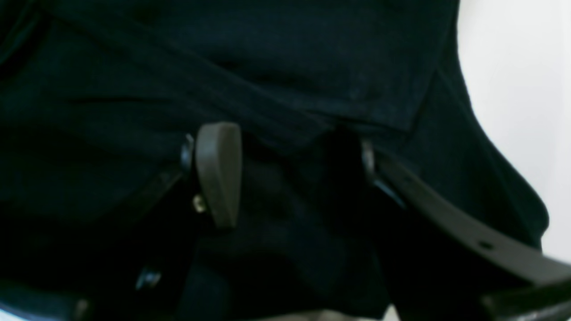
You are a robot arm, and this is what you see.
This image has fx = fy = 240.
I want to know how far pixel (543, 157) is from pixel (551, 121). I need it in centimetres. 2.0 cm
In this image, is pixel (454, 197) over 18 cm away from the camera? no
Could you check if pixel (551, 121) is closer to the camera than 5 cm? no
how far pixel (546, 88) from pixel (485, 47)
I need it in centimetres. 4.0 cm
